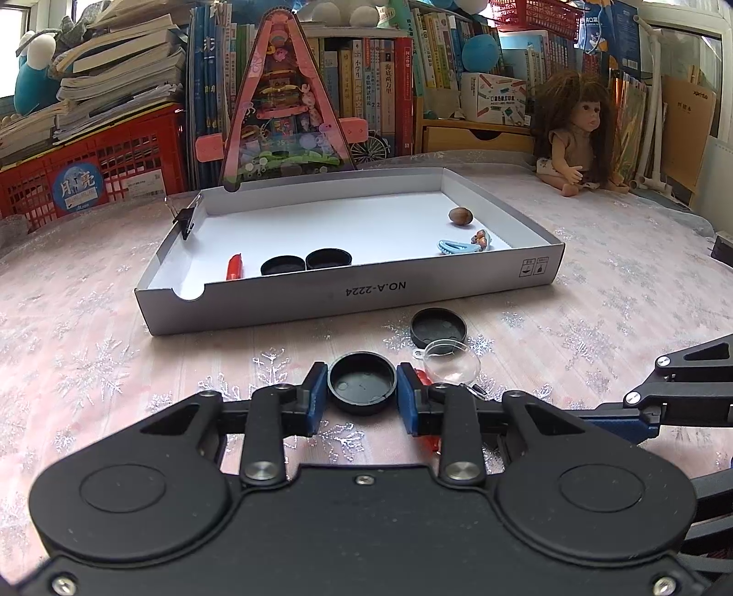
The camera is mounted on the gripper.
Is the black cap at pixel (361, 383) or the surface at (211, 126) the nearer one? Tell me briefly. Going with the black cap at pixel (361, 383).
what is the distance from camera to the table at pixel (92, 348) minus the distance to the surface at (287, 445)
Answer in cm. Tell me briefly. It's 3.7 cm farther away.
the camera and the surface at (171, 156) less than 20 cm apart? no
